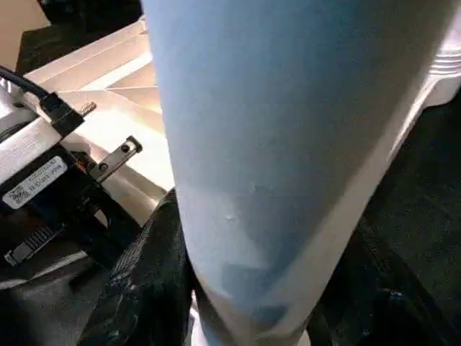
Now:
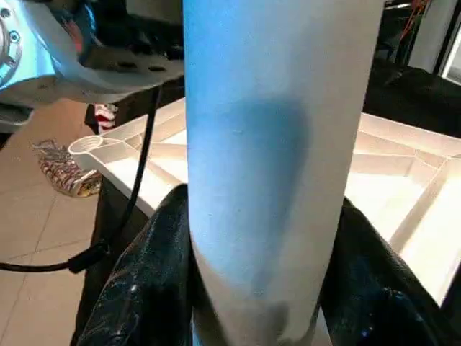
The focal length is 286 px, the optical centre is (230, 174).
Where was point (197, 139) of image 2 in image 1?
moved
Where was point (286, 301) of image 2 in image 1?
moved
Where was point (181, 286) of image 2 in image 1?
on the gripper
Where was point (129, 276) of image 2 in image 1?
on the gripper
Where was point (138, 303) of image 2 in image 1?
on the gripper
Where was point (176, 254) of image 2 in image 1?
on the gripper
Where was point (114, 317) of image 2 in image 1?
on the gripper
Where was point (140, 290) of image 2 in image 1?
on the gripper
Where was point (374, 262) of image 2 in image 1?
on the gripper
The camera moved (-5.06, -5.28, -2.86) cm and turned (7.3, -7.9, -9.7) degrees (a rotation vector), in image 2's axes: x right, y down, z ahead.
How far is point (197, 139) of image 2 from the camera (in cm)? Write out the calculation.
Match in image 1: it moved, so can't triangulate
Depth ≈ 6.6 cm
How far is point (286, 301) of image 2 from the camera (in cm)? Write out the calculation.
Match in image 1: it moved, so can't triangulate
Depth ≈ 7.5 cm
